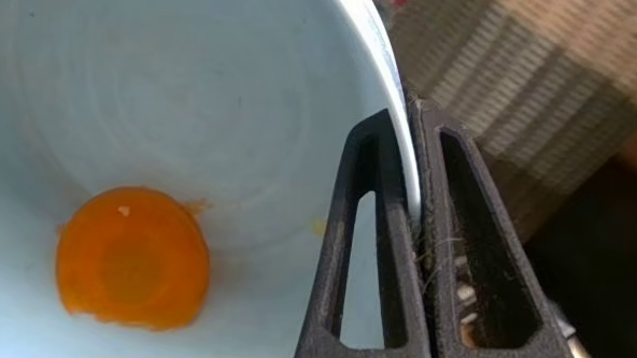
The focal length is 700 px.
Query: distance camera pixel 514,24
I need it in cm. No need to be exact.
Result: 67
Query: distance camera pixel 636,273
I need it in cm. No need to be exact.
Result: 86
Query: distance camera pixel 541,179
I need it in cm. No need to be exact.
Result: 72
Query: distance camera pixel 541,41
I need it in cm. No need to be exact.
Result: 66
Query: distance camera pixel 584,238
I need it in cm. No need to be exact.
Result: 96
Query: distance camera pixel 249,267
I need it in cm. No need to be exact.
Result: 20
